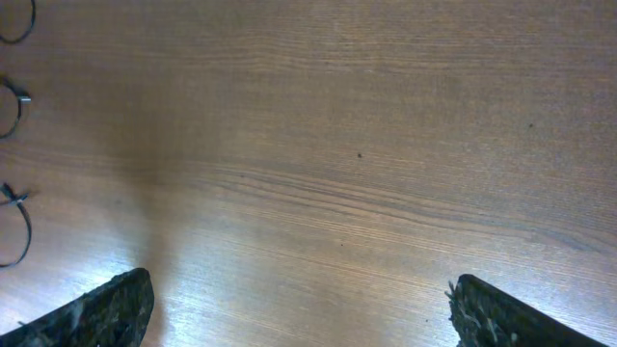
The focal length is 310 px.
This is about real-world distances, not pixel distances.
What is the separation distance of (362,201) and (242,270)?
0.618 ft

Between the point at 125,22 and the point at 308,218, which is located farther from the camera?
the point at 125,22

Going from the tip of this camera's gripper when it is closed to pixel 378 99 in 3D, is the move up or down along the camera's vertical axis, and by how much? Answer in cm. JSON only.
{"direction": "up", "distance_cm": 12.1}

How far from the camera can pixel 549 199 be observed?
0.320 metres

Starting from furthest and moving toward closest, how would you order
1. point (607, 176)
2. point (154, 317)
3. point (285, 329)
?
point (154, 317), point (285, 329), point (607, 176)

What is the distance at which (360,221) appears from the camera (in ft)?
1.236

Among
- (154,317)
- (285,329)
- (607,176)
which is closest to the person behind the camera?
(607,176)

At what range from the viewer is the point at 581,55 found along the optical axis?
1.016ft

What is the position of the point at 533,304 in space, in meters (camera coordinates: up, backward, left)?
(-0.139, -0.327, -0.241)

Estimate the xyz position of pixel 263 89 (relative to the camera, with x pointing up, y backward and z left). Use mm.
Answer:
(109, -408, 55)

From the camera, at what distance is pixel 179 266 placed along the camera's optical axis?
0.454 meters

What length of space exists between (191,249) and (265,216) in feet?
0.419

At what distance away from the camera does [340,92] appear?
14.94 inches

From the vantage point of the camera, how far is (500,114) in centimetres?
33.1

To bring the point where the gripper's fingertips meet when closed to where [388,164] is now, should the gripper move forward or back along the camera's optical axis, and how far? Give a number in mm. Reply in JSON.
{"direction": "forward", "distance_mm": 271}

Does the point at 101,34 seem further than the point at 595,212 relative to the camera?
Yes

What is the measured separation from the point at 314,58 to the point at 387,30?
0.090 meters

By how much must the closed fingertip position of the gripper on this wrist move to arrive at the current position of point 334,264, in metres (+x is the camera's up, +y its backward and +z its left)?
(-0.079, -0.293, -0.035)

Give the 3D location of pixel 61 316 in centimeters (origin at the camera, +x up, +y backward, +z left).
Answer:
(-2.9, -6.3, 5.0)

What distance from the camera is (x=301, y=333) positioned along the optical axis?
15.87 inches

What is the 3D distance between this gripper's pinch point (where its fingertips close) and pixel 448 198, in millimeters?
299

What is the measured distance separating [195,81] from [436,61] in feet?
1.031

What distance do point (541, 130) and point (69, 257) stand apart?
69.3 cm

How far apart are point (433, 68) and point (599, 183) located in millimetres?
200

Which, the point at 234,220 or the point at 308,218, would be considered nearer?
the point at 308,218

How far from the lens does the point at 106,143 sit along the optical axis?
0.487 meters

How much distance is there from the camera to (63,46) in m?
0.509
